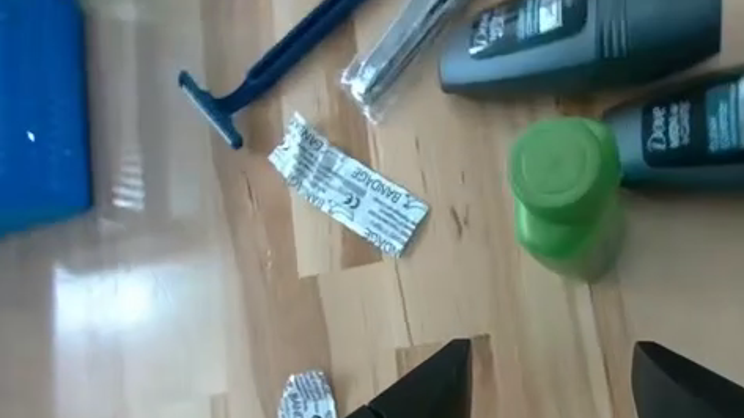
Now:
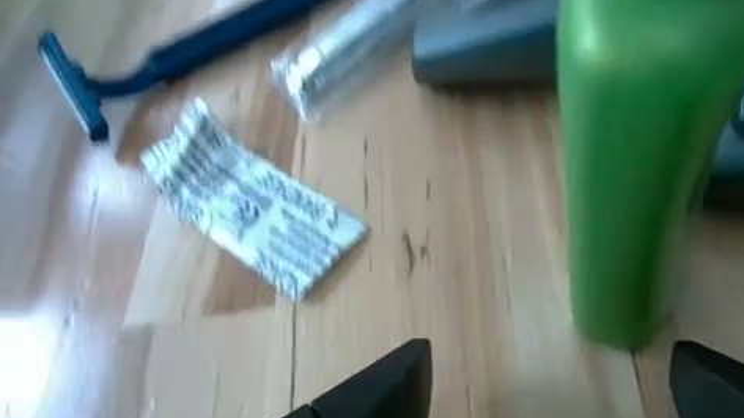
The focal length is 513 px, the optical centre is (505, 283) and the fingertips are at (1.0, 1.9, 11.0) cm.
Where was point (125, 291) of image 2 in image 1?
[292, 253]
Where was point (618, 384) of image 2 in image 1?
[581, 301]
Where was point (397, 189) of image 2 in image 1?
[443, 176]
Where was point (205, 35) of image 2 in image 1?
[282, 50]
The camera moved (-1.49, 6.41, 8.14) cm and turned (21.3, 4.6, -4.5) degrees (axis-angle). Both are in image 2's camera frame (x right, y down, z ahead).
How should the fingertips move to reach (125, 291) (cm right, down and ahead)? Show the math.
Match in image 1: (292, 253)
Lens distortion: small
With the camera's turn undone = (292, 253) rotated by (-21.3, -4.6, 4.5) degrees = (226, 431)
Shift in y = 431 - 291 = 140 px
Pixels from centre = 431 - 283 = 148 px
Depth = (focal length * move down - pixels from centre * move ahead) / shift = (513 * 6.41 - 148 * 8.14) / 140 = (3288.33 - 1204.72) / 140 = 2083.61 / 140 = 14.9 cm
Right of the camera ≈ -11.2 cm
Down from the camera ≈ 0.2 cm
From the fingertips = (right, down, depth) - fingertips = (-11.2, 0.2, 14.9) - (1.0, 1.9, 11.0) = (-12.2, -1.7, 3.9) cm
Is that point where the fingertips would close? no
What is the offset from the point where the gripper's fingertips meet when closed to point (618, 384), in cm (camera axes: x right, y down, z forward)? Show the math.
Match in image 1: (581, 301)
Lens distortion: small
With the camera's turn undone = (581, 301) rotated by (-21.3, -4.6, 4.5) degrees = (534, 508)
Shift in y = 508 - 384 = 124 px
Pixels from centre = 508 - 283 = 225 px
Depth = (focal length * move down - pixels from centre * move ahead) / shift = (513 * 6.41 - 225 * 8.14) / 124 = (3288.33 - 1831.5) / 124 = 1456.83 / 124 = 11.7 cm
Right of the camera = (x - centre x) * depth / focal length = (618 - 505) * 11.7 / 513 = 2.6 cm
Down from the camera = (y - centre y) * depth / focal length = (384 - 283) * 11.7 / 513 = 2.3 cm
From the fingertips = (right, down, depth) - fingertips = (2.6, 2.3, 11.7) - (1.0, 1.9, 11.0) = (1.6, 0.4, 0.7) cm
Is that point where the fingertips would close? maybe
